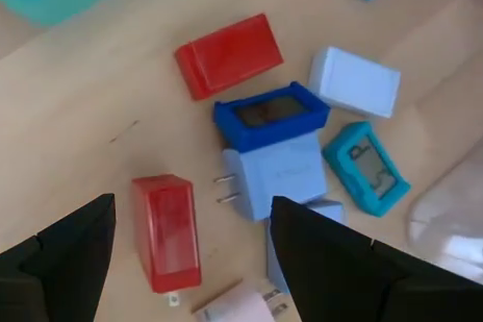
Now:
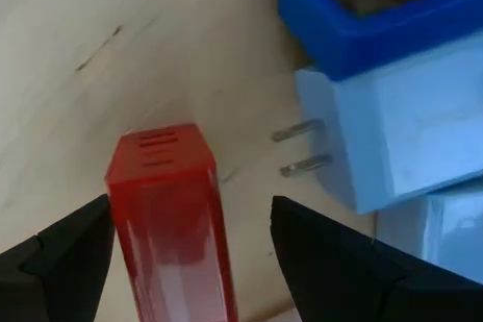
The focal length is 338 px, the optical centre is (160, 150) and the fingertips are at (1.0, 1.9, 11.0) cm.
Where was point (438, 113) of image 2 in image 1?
[286, 170]
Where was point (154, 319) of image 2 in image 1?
[162, 266]
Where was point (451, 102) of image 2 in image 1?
[291, 165]
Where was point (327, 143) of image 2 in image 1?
[238, 185]
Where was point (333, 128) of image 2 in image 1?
[241, 177]
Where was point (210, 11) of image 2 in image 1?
[181, 119]
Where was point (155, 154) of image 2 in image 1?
[159, 182]
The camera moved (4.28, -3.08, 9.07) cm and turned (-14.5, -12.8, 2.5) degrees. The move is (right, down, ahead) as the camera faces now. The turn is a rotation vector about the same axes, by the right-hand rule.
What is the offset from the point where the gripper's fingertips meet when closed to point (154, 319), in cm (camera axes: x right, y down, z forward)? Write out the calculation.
Match in image 1: (162, 266)
Lens distortion: small
Corrected for the turn = (162, 266) rotated by (14.5, 12.8, -2.5) degrees = (240, 176)
Shift in y = 176 − 319 = -143 px
Pixels from centre = 176 − 150 = 26 px
Depth = (focal length × move down − pixels from centre × move ahead) / shift = (338 × (-3.08) − 26 × 9.07) / (-143) = (-1041.04 − 235.82) / (-143) = -1276.86 / (-143) = 8.9 cm
Right of the camera = (x − centre x) × depth / focal length = (154 − 160) × 8.9 / 338 = -0.2 cm
Down from the camera = (y − centre y) × depth / focal length = (319 − 150) × 8.9 / 338 = 4.5 cm
From the fingertips = (right, down, depth) − fingertips = (-0.2, 4.5, 8.9) − (1.0, 1.9, 11.0) = (-1.2, 2.6, -2.1) cm
Would closing now pinch that exact spot? maybe
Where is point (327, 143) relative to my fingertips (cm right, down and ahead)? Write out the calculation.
Match in image 1: (238, 185)
Lens distortion: small
Corrected for the turn = (238, 185) rotated by (14.5, 12.8, -2.5) degrees = (324, 92)
Shift in y = 92 − 143 = -51 px
Pixels from centre = 92 − 150 = -58 px
Depth = (focal length × move down − pixels from centre × move ahead) / shift = (338 × (-3.08) − (-58) × 9.07) / (-51) = (-1041.04 − (-526.06)) / (-51) = -514.98 / (-51) = 10.1 cm
Right of the camera = (x − centre x) × depth / focal length = (327 − 160) × 10.1 / 338 = 5.0 cm
Down from the camera = (y − centre y) × depth / focal length = (143 − 150) × 10.1 / 338 = -0.2 cm
From the fingertips = (right, down, depth) − fingertips = (5.0, -0.2, 10.1) − (1.0, 1.9, 11.0) = (4.0, -2.1, -0.9) cm
Would closing now pinch that exact spot? no
